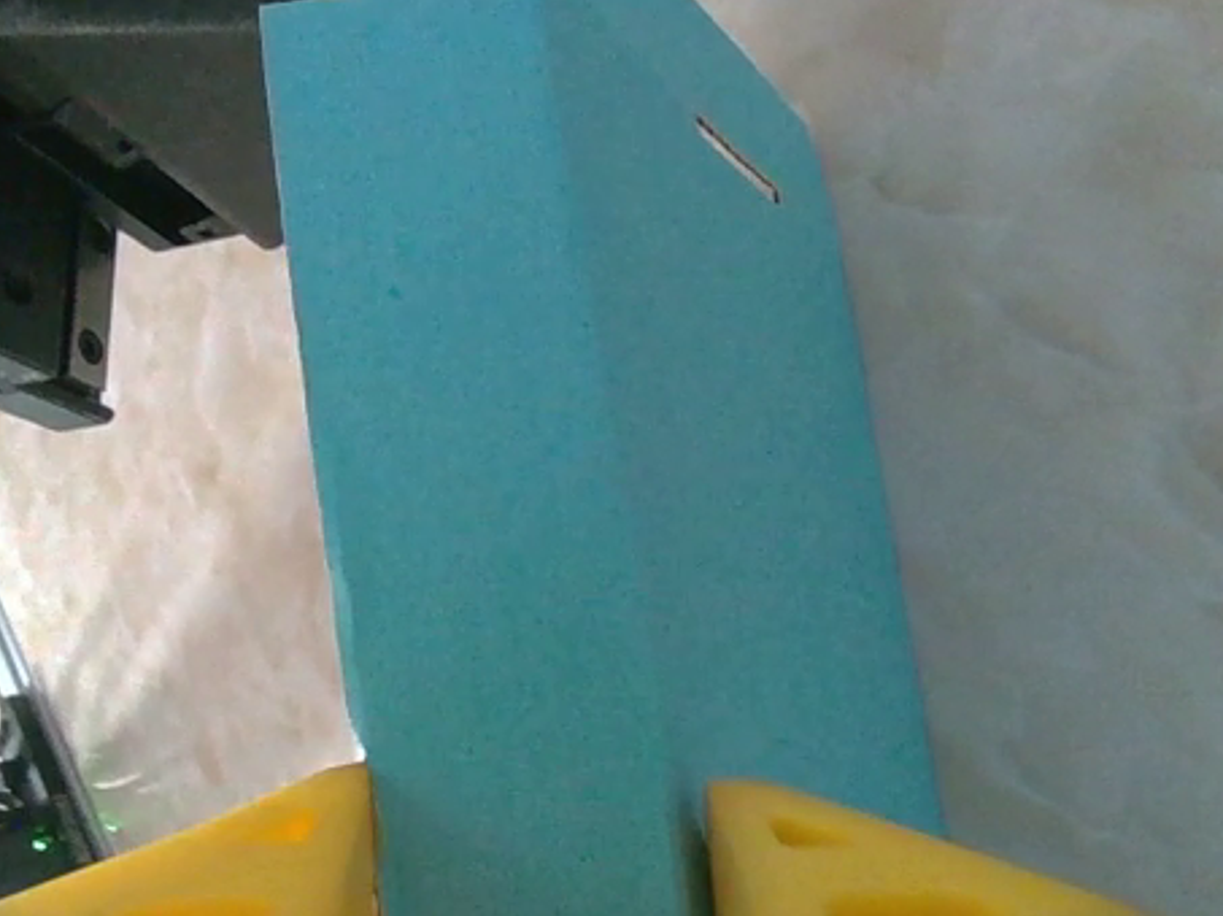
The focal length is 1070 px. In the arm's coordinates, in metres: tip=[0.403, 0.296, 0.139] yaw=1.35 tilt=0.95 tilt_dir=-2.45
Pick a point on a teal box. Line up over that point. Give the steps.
Teal box: at (608, 541)
Where the gripper would land: (547, 831)
Offset right in the image ≈ 0.010 m
Offset up in the image ≈ 0.026 m
Image right, in the arm's axes = (cos(yaw), sin(yaw)) = (cos(1.35), sin(1.35)) = (0.219, 0.976)
Image up, in the arm's axes = (-sin(yaw), cos(yaw)) = (-0.976, 0.219)
Move = offset right * image right + offset up * image up = 0.010 * (0.219, 0.976) + 0.026 * (-0.976, 0.219) = (-0.023, 0.015) m
Goal = tip + move = (0.403, 0.296) + (-0.023, 0.015) = (0.380, 0.311) m
Length of the move = sqrt((-0.023)^2 + 0.015^2) = 0.027 m
Lined up to begin with (within 0.02 m)? 0.027 >= 0.02, so no
